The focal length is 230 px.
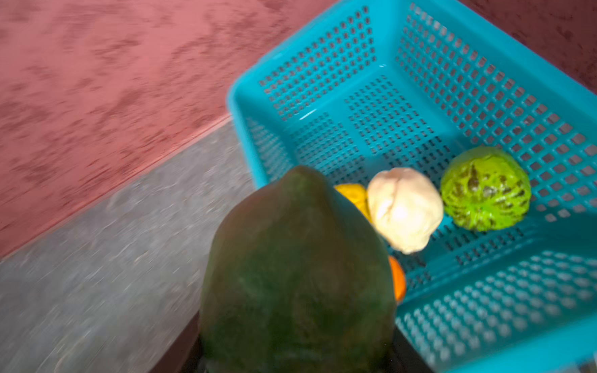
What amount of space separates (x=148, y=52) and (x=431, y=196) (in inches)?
15.52

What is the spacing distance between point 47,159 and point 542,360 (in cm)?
65.7

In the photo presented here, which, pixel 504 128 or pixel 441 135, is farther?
pixel 441 135

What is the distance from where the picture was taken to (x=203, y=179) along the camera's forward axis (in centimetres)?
40.7

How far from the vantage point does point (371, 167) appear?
313mm

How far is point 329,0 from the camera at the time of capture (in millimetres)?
340

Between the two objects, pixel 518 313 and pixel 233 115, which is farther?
pixel 233 115

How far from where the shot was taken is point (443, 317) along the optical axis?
0.698ft

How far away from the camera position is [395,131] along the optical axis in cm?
31.7

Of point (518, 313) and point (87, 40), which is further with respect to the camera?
point (87, 40)

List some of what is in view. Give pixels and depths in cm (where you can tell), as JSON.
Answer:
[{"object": "light green netted fruit", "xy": [485, 188], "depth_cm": 20.6}, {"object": "cream fruit", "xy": [403, 208], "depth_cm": 22.4}, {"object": "dark green fruit", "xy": [295, 277]}, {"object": "basket", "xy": [421, 85], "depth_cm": 31.1}]

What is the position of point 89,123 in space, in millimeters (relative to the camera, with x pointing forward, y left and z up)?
(354, 349, 99)

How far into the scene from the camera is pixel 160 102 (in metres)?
0.372

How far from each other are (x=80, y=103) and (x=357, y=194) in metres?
0.424

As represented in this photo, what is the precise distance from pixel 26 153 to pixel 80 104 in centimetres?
15.0

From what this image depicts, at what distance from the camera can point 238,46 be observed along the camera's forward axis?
344mm

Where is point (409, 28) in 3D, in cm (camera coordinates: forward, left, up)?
(28.4, -13.8, 18.6)

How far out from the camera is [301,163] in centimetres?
34.9
